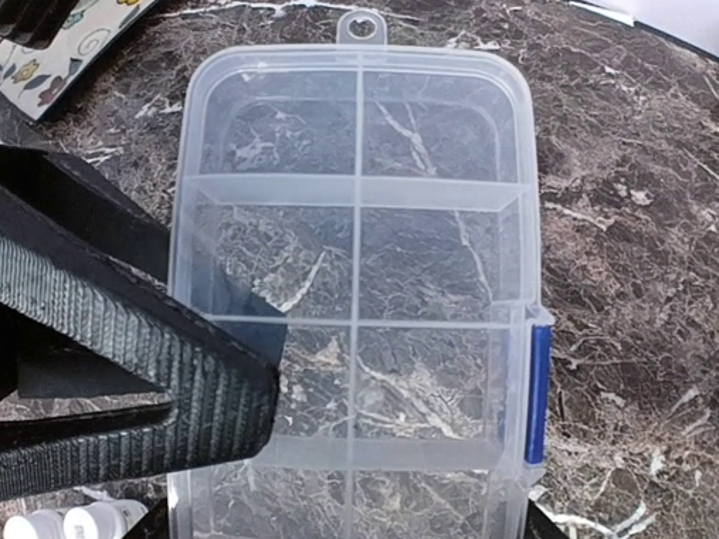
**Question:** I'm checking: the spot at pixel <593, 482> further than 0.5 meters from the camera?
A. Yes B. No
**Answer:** B

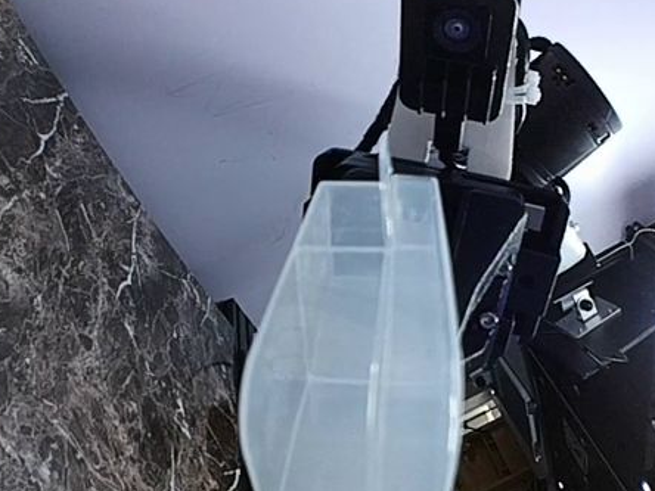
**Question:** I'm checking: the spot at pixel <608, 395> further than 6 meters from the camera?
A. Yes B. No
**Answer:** B

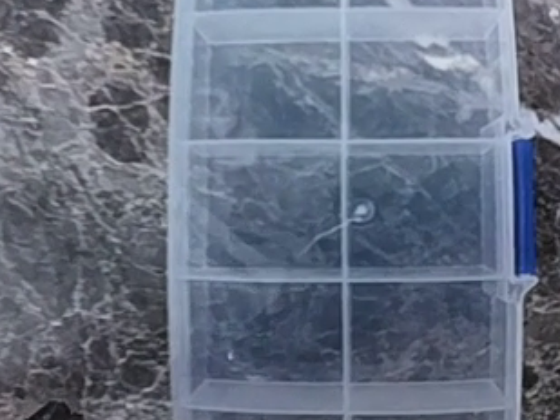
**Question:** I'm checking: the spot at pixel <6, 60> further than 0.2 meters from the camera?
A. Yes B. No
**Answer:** B

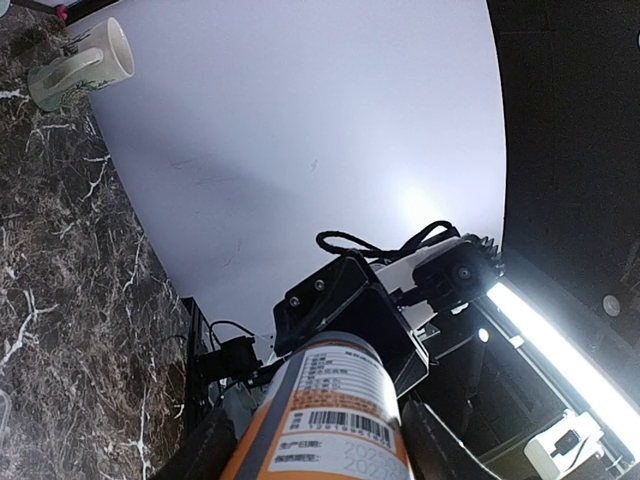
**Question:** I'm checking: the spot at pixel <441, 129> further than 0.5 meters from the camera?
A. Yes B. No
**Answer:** A

